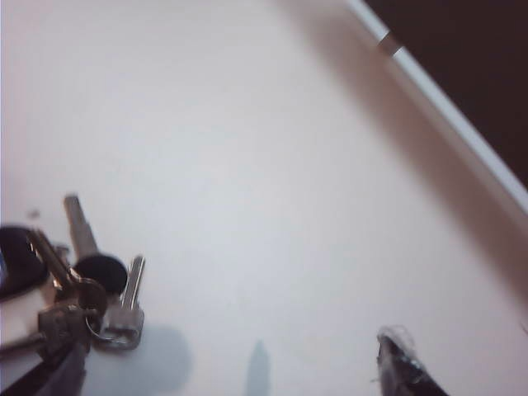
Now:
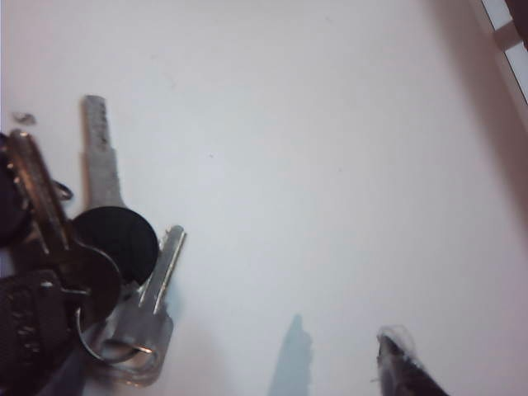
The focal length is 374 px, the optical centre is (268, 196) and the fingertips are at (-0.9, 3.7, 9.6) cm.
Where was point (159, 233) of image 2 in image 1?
[127, 262]
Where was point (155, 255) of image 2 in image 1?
[125, 275]
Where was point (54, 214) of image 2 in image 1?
[61, 267]
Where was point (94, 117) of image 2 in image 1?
[72, 207]
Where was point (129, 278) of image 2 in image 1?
[112, 291]
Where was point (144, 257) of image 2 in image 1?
[119, 279]
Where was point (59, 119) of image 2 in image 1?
[53, 212]
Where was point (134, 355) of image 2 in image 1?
[123, 334]
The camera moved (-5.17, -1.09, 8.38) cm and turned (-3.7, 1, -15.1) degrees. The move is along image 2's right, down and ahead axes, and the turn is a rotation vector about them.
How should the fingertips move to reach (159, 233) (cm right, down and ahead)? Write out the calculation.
In image 1: (127, 262)
Lens distortion: small
Corrected for the turn = (127, 262) rotated by (3.7, -1, 15.1) degrees = (111, 198)
Parallax in x = 111 - 159 = -48 px
Pixels from centre = 111 - 268 = -157 px
Depth = (focal length · move right - pixels from centre · move ahead) / parallax = (374 · (-5.17) - (-157) · 8.38) / (-48) = (-1933.58 - (-1315.66)) / (-48) = -617.92 / (-48) = 12.9 cm
Right of the camera = (x - centre x) · depth / focal length = (159 - 268) · 12.9 / 374 = -3.8 cm
Down from the camera = (y - centre y) · depth / focal length = (233 - 196) · 12.9 / 374 = 1.3 cm
Offset = (right, down, depth) - fingertips = (-3.8, 1.3, 12.9) - (-0.9, 3.7, 9.6) = (-2.9, -2.4, 3.3) cm
Would the fingertips close on that exact spot? no
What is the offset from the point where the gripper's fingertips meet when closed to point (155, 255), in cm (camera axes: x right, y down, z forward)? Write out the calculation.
In image 1: (125, 275)
Lens distortion: small
Corrected for the turn = (125, 275) rotated by (3.7, -1, 15.1) degrees = (106, 210)
Parallax in x = 106 - 155 = -49 px
Pixels from centre = 106 - 268 = -162 px
Depth = (focal length · move right - pixels from centre · move ahead) / parallax = (374 · (-5.17) - (-162) · 8.38) / (-49) = (-1933.58 - (-1357.56)) / (-49) = -576.02 / (-49) = 11.8 cm
Right of the camera = (x - centre x) · depth / focal length = (155 - 268) · 11.8 / 374 = -3.6 cm
Down from the camera = (y - centre y) · depth / focal length = (255 - 196) · 11.8 / 374 = 1.9 cm
Offset = (right, down, depth) - fingertips = (-3.6, 1.9, 11.8) - (-0.9, 3.7, 9.6) = (-2.7, -1.8, 2.2) cm
Would the fingertips close on that exact spot? no
